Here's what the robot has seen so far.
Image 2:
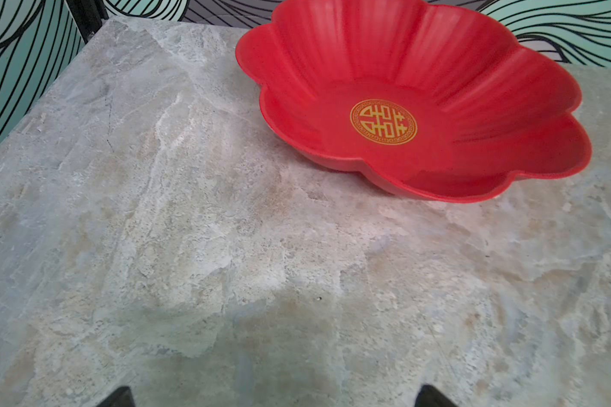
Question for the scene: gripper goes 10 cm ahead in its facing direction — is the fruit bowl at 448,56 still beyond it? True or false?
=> true
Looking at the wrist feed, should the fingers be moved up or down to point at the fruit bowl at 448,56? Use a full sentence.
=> Aiming the end effector at the fruit bowl at 448,56 requires, in the camera image, a move up.
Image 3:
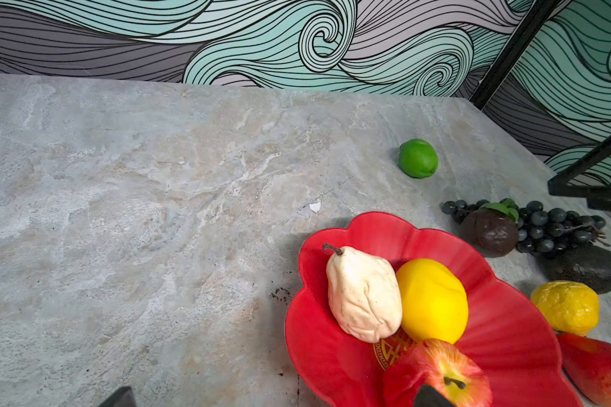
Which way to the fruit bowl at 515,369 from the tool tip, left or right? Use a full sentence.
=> The lateral correction needed for the fruit bowl at 515,369 is to the right.
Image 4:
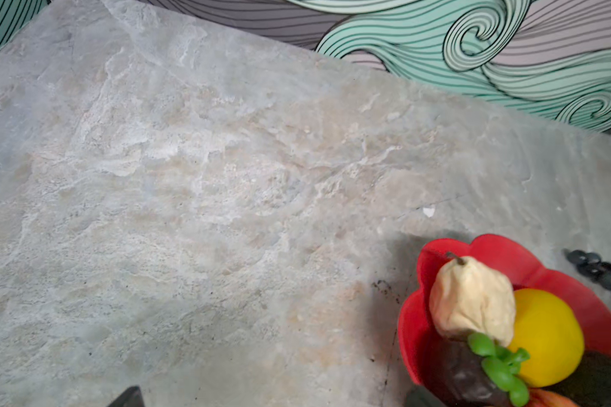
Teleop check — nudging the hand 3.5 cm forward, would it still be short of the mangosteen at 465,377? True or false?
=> true
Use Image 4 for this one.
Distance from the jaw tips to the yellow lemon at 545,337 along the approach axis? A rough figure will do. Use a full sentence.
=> The along-axis distance from the fingertips to the yellow lemon at 545,337 works out to 12 cm.
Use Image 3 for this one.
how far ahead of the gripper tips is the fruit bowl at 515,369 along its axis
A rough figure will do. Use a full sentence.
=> Moving straight along its axis, the tool tip reaches the level of the fruit bowl at 515,369 after 12 cm.
